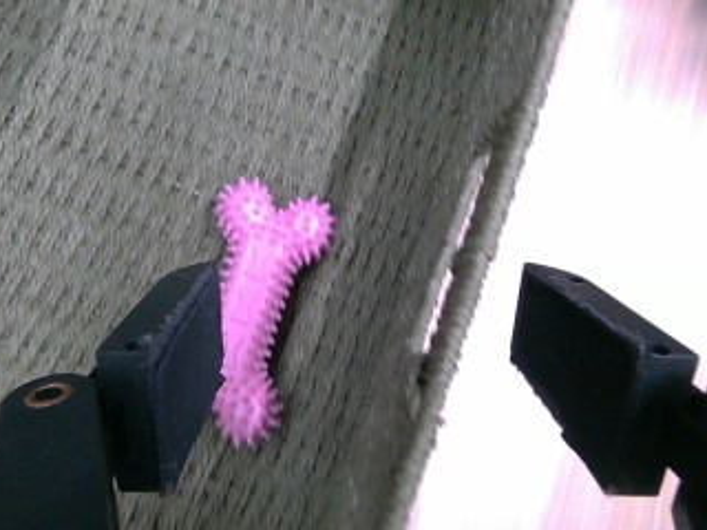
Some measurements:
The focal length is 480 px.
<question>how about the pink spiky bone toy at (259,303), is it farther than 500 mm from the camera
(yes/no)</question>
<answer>no</answer>
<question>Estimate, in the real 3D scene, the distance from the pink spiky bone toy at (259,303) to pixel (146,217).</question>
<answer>80 mm</answer>
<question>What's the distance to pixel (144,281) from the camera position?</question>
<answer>233 mm</answer>
